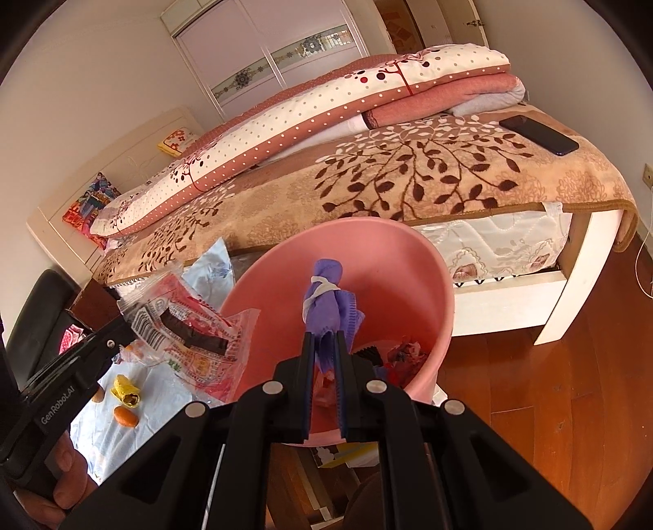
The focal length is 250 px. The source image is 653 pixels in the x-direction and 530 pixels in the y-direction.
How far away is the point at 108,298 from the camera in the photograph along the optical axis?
0.749 meters

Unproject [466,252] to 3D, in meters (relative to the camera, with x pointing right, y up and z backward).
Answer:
(0.216, 0.021, -0.347)

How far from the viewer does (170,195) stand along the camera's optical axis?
0.693m

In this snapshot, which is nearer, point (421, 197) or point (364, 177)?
point (421, 197)

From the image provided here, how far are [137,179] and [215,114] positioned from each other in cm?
143.7

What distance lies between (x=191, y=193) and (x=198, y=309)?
0.674m

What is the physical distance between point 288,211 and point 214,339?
294mm

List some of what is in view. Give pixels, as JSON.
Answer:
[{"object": "wood floor", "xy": [543, 391]}]

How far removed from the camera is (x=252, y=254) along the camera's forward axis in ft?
1.416

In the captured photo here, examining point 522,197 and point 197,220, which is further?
point 197,220

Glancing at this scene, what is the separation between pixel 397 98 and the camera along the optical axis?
41.4 centimetres

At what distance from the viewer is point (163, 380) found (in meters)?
0.252

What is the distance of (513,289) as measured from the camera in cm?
37.2

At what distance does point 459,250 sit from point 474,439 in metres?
0.346

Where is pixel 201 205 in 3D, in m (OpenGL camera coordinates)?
(-0.346, 0.169, -0.622)

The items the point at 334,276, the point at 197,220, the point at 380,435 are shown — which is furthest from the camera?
the point at 197,220

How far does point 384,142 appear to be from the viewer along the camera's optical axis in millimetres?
401

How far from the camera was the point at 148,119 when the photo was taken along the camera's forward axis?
4.731 ft
